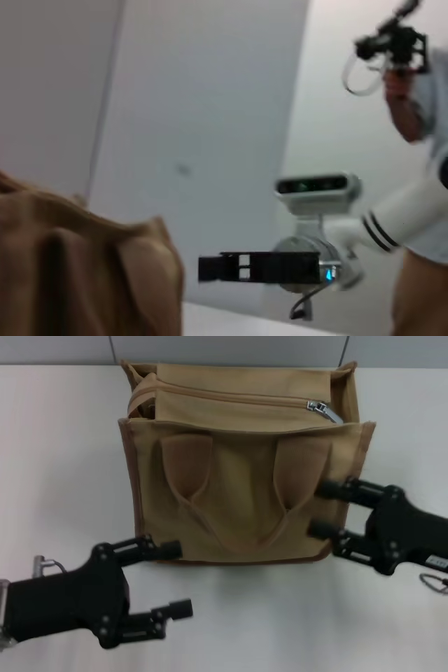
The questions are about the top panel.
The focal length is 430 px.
What is the distance between the camera and the spot at pixel x=101, y=51?
873 millimetres
What's the camera's distance to the spot at pixel x=221, y=63?
886 millimetres
Estimate the camera's range to the spot at pixel x=111, y=169.
912 millimetres
Guess how far the spot at pixel x=197, y=37 is from the lens.
902 millimetres
From this vantage point, how far off is the spot at pixel x=96, y=67?
865 millimetres
If I'm looking through this camera, how far away is the spot at pixel x=249, y=312?
837 millimetres
